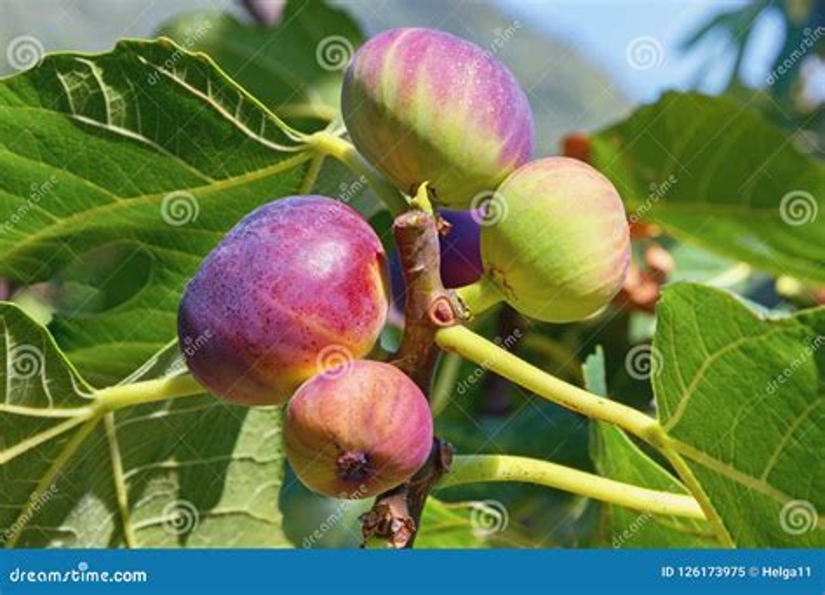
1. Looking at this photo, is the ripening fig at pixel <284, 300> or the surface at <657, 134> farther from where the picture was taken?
Looks like the surface at <657, 134>.
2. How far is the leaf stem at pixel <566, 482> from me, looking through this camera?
About 479 mm from the camera.
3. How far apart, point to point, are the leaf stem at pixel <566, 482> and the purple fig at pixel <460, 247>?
Approximately 62 mm.
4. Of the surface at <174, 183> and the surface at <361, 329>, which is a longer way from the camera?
That would be the surface at <174, 183>.
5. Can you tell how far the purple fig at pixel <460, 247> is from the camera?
Approximately 475 mm.
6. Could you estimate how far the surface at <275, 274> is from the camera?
Its depth is about 433 mm.
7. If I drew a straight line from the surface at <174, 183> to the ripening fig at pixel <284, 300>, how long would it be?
Somewhere around 106 mm.
